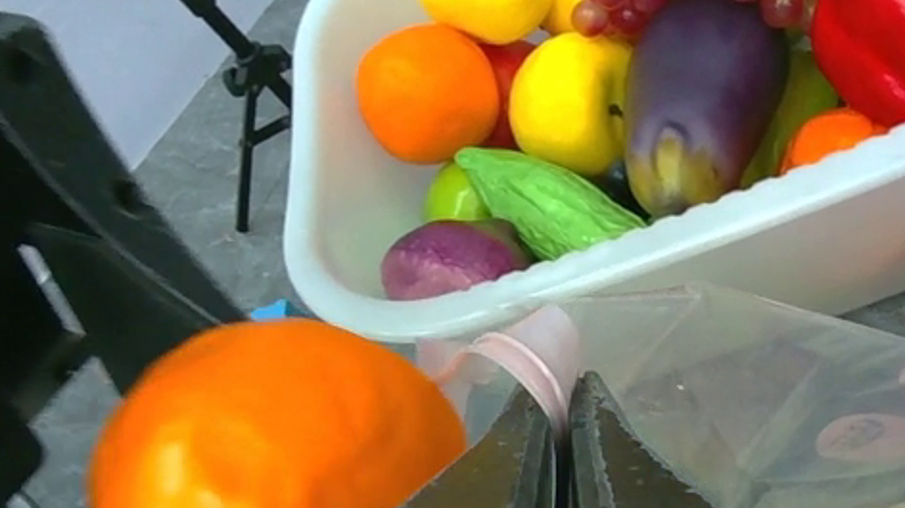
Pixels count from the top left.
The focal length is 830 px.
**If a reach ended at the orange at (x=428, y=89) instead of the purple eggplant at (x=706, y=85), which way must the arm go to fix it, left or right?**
Right.

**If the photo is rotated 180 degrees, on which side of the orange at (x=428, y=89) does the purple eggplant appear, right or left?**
Left.

